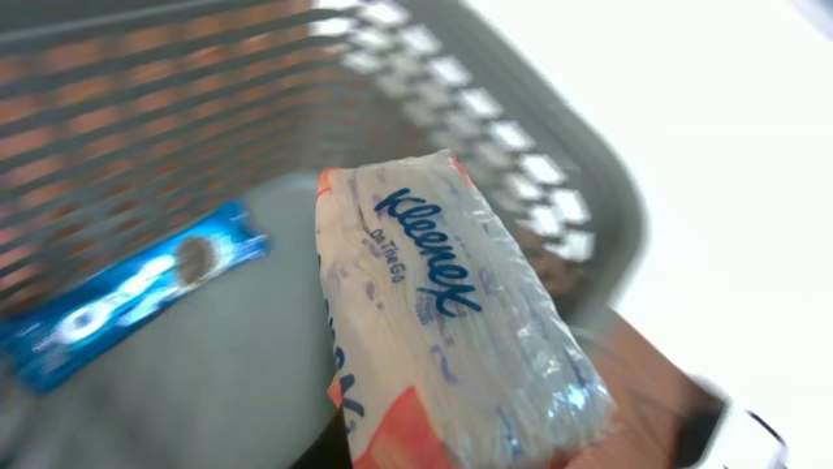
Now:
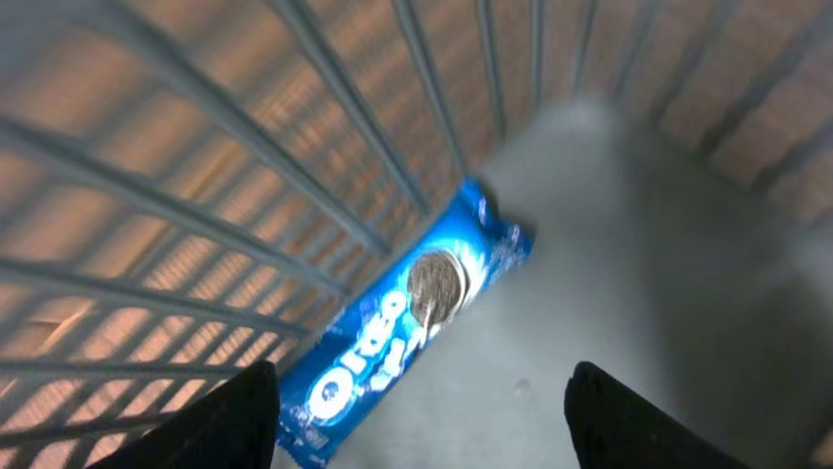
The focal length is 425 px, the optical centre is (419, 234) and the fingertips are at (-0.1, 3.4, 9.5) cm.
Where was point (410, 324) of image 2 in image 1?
[169, 280]
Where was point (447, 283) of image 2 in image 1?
[205, 256]
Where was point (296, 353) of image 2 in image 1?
[46, 296]
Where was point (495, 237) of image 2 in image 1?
[246, 237]
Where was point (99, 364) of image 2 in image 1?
out of view
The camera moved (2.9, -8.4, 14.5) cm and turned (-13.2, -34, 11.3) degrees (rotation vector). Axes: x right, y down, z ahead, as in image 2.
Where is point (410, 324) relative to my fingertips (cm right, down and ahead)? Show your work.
Same point in image 1: (169, 280)
Lens distortion: small
Corrected for the turn = (169, 280) rotated by (13.2, 34, -11.3) degrees = (448, 198)
Shift in y = 198 - 324 = -126 px
Pixels from centre = 198 - 234 = -36 px
Depth = (focal length * move down - pixels from centre * move ahead) / shift = (425 * (-8.4) - (-36) * 14.5) / (-126) = (-3570 - (-522)) / (-126) = -3048 / (-126) = 24.2 cm
Right of the camera = (x - centre x) * depth / focal length = (410 - 419) * 24.2 / 425 = -0.5 cm
Down from the camera = (y - centre y) * depth / focal length = (324 - 234) * 24.2 / 425 = 5.1 cm
From the fingertips = (right, down, depth) - fingertips = (-0.5, 5.1, 24.2) - (-0.1, 3.4, 9.5) = (-0.4, 1.7, 14.7) cm
Would the fingertips close on that exact spot? no
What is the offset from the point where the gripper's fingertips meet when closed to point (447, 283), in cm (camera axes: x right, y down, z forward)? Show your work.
Same point in image 1: (205, 256)
Lens distortion: small
Corrected for the turn = (205, 256) rotated by (13.2, 34, -11.3) degrees = (470, 172)
Shift in y = 172 - 283 = -111 px
Pixels from centre = 172 - 234 = -62 px
Depth = (focal length * move down - pixels from centre * move ahead) / shift = (425 * (-8.4) - (-62) * 14.5) / (-111) = (-3570 - (-899)) / (-111) = -2671 / (-111) = 24.1 cm
Right of the camera = (x - centre x) * depth / focal length = (447 - 419) * 24.1 / 425 = 1.6 cm
Down from the camera = (y - centre y) * depth / focal length = (283 - 234) * 24.1 / 425 = 2.8 cm
From the fingertips = (right, down, depth) - fingertips = (1.6, 2.8, 24.1) - (-0.1, 3.4, 9.5) = (1.7, -0.6, 14.6) cm
Would the fingertips close on that exact spot? no
